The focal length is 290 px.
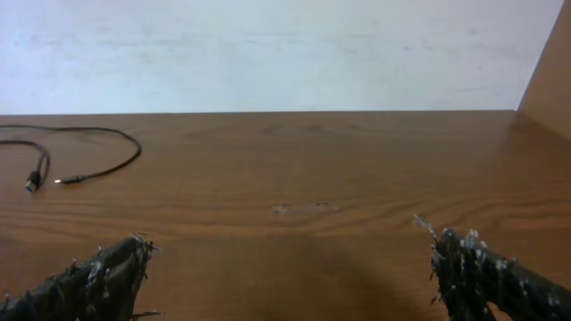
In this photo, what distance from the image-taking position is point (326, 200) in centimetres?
37.2

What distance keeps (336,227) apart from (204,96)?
39.3 cm

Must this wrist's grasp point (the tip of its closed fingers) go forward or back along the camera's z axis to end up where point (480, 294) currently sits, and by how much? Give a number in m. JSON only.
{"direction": "back", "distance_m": 0.020}

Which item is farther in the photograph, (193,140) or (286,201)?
(193,140)

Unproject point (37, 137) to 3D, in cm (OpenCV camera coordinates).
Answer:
(-43.5, -3.8, 50.7)

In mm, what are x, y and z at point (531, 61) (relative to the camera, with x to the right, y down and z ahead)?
(496, -196, 572)

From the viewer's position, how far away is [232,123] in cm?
56.1

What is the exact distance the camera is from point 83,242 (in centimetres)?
30.9

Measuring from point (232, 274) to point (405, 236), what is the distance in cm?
19.1

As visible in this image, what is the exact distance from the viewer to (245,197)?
0.376 meters

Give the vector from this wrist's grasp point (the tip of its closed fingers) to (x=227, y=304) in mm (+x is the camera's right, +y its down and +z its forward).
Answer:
(-49, 92, 157)

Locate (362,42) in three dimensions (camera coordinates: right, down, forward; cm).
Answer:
(15.0, -22.0, 54.2)

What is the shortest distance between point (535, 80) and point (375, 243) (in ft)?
1.821

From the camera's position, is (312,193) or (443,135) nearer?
(312,193)

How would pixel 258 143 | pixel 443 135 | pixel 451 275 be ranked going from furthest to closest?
pixel 443 135
pixel 258 143
pixel 451 275

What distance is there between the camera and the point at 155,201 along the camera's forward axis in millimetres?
368

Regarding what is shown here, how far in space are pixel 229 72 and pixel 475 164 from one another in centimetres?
45.4

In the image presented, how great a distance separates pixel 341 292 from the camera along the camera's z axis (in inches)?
10.35

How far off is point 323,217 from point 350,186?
0.073 meters

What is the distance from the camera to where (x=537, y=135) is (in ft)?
1.739

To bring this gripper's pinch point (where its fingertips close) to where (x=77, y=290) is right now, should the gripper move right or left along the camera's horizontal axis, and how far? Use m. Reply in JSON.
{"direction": "left", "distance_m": 0.046}

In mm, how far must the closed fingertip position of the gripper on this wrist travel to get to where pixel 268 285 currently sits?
193

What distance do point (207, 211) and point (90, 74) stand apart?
0.413 meters

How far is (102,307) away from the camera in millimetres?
77

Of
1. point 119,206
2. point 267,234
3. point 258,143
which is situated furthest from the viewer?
point 258,143

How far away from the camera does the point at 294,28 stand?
525 mm

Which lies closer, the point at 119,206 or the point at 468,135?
the point at 119,206
